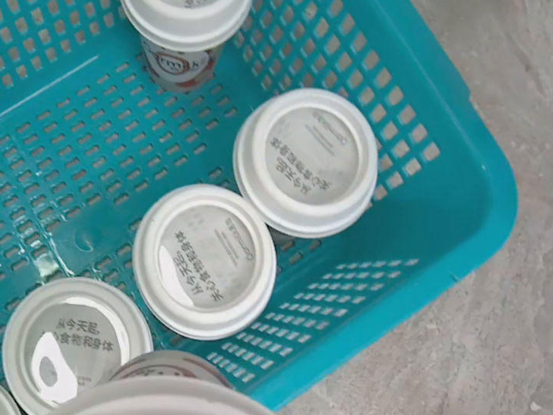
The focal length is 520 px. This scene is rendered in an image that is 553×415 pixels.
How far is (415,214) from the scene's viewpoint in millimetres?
290

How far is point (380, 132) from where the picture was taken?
0.29 meters

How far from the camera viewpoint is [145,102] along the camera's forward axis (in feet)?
1.13

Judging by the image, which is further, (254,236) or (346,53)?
(346,53)

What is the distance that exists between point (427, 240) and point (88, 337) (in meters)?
0.17

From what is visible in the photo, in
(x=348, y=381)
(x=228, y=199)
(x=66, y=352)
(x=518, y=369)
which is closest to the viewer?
(x=66, y=352)

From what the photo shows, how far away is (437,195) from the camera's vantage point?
0.28m

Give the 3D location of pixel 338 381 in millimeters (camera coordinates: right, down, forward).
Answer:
(37, 102, 323)

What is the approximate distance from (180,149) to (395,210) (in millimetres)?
135

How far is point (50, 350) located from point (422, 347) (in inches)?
9.01

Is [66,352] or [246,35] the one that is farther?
[246,35]

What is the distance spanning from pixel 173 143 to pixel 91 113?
0.06 metres

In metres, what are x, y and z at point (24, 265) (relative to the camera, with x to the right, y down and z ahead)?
(-0.155, 0.033, 0.295)

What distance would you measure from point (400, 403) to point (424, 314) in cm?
5.5

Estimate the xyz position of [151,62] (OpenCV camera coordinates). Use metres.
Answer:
(-0.078, -0.080, 0.324)

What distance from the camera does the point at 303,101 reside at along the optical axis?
0.28m

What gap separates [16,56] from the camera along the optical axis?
0.30 m

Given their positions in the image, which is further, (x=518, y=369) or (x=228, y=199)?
(x=518, y=369)

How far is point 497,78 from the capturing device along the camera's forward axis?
1.329 feet

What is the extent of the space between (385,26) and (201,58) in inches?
3.97

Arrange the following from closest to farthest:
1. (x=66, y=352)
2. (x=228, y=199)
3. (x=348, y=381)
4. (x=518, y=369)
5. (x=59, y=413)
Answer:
(x=59, y=413) → (x=66, y=352) → (x=228, y=199) → (x=348, y=381) → (x=518, y=369)

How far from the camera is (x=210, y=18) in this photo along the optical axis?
279 mm

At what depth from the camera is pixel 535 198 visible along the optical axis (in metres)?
0.39
